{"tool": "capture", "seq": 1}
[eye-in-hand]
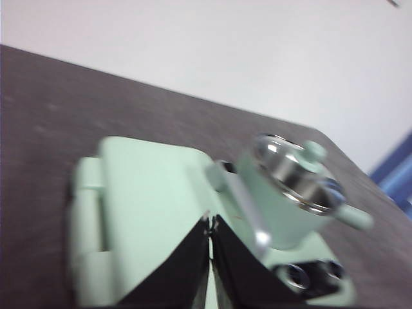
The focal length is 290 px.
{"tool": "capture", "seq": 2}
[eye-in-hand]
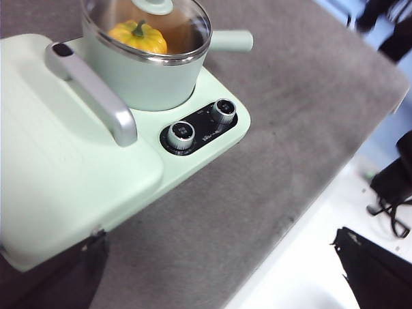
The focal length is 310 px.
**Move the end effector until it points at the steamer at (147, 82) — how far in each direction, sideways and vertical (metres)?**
0.091 meters left, 0.033 meters up

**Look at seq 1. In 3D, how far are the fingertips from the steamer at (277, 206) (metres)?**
0.260 meters

